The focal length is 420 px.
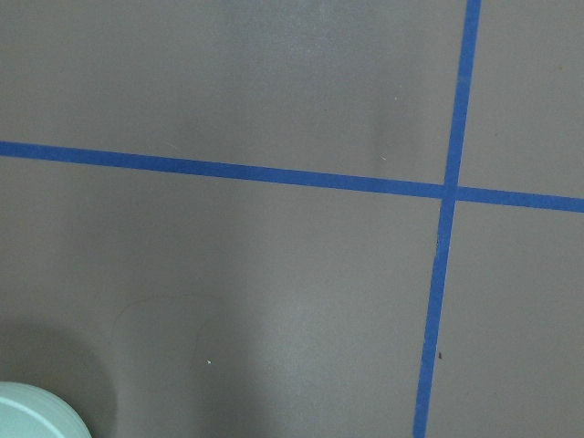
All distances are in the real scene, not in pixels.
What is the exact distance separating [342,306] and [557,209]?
0.570 ft

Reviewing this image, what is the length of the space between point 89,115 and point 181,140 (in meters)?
0.07

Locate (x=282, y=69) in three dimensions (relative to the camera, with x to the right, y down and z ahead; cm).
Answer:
(-0.7, -10.3, 29.4)

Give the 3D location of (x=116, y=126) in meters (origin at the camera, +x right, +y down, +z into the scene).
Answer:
(-0.122, -0.063, 0.292)

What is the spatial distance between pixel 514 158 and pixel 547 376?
6.58 inches

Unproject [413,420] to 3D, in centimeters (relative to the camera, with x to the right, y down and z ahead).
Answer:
(9.1, 15.2, 31.6)

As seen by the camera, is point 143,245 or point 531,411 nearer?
point 143,245

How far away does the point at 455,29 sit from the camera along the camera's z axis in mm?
297

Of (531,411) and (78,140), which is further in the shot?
(531,411)

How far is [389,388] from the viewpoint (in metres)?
0.31

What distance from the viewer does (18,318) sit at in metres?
0.30

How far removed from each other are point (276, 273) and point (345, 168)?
9.0 cm

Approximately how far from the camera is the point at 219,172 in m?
0.30

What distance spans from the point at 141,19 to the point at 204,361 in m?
0.24

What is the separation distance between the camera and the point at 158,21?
0.29 m

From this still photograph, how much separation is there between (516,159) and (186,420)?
1.007ft

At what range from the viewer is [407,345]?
0.31 meters

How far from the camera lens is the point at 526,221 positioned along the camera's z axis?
309mm

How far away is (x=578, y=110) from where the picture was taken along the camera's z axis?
30.4 cm

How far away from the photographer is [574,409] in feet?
1.05
